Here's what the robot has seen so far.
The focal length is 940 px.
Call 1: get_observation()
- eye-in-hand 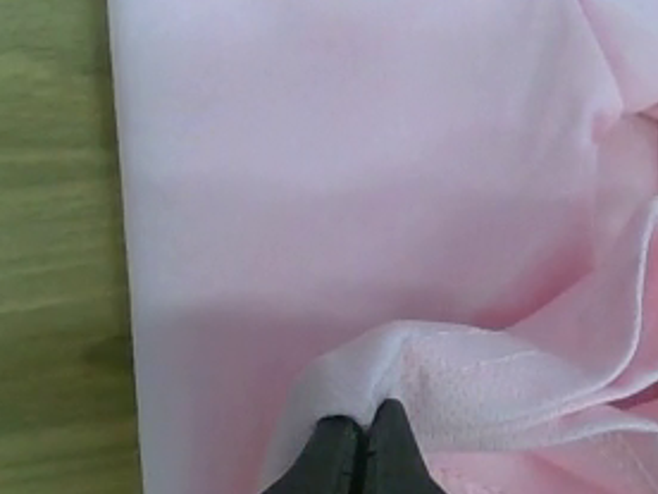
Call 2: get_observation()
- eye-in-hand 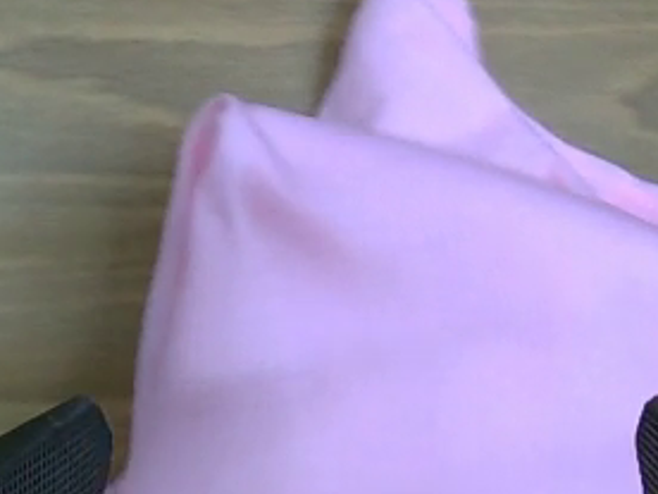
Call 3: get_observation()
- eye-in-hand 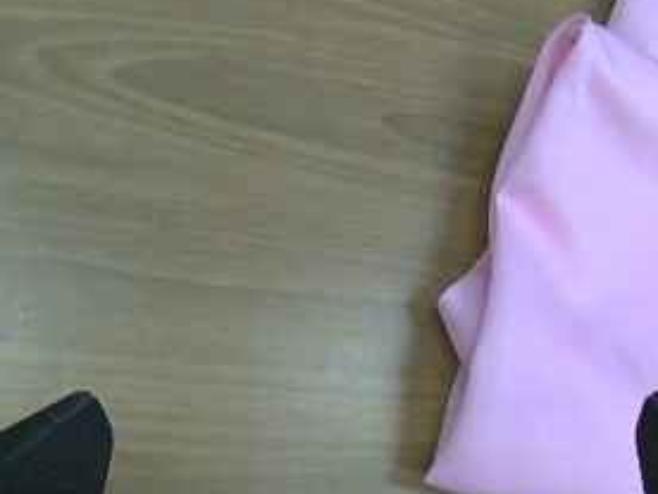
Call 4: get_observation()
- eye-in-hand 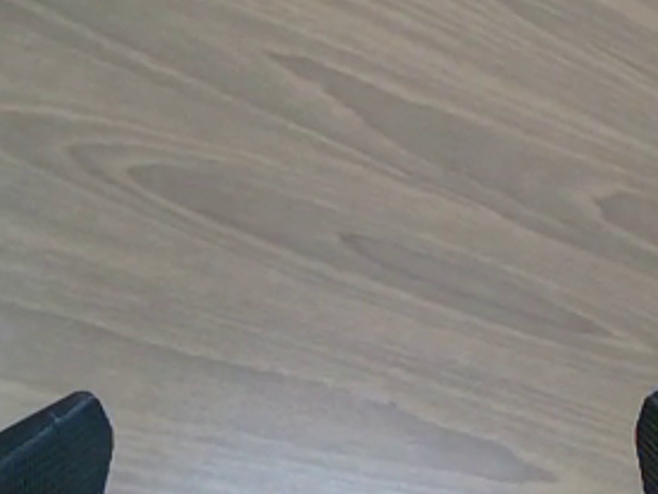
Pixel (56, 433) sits 13.2 centimetres from the camera.
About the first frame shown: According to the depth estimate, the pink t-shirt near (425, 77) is 21.1 centimetres from the camera.
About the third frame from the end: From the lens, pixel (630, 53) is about 29.6 centimetres away.
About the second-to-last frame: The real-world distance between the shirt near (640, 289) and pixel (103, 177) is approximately 19.2 centimetres.
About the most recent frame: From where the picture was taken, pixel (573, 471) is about 43.2 centimetres away.
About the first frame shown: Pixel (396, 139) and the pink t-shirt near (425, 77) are 1.5 centimetres apart.
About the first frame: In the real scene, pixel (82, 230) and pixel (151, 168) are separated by 2.0 centimetres, point to point.
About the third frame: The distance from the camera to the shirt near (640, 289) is 33.4 centimetres.
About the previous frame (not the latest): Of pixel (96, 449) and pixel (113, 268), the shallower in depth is pixel (96, 449).
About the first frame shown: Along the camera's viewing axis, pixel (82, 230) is 19.8 centimetres out.
